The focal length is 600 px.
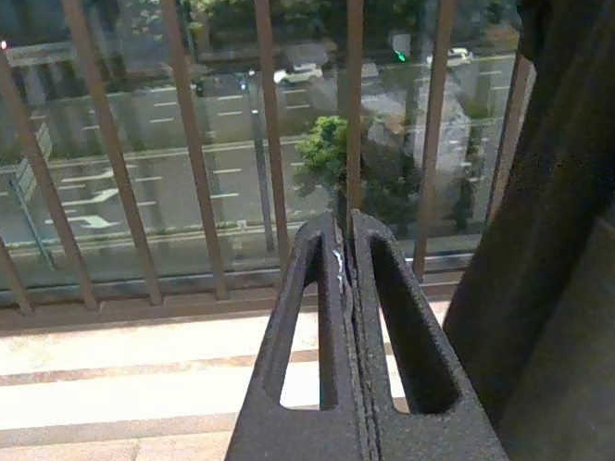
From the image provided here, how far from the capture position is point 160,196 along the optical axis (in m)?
1.025

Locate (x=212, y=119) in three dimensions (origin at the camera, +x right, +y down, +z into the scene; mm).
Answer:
(-148, -170, 936)

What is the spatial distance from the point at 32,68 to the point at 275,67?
34.9 cm

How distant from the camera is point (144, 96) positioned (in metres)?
0.906

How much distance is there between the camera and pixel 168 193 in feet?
3.353

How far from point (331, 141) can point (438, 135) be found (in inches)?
6.79

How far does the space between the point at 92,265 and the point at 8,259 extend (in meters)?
0.149

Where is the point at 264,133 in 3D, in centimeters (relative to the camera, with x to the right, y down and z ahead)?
(-6.9, -15.2, 95.4)

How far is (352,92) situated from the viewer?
91.8cm

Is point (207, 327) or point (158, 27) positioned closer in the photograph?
point (158, 27)

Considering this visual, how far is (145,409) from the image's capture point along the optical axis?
1220mm

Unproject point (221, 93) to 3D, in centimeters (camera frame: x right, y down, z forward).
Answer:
(-13.0, -20.4, 91.0)

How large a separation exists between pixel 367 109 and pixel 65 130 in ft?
1.544

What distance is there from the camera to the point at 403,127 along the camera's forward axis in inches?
38.40

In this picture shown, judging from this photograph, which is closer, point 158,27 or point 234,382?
point 158,27

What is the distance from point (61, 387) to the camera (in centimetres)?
120.5

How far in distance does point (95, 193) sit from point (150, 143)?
14.7cm

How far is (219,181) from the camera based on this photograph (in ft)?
3.327

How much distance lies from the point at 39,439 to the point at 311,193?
2.638 ft

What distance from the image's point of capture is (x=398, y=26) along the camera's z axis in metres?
0.866
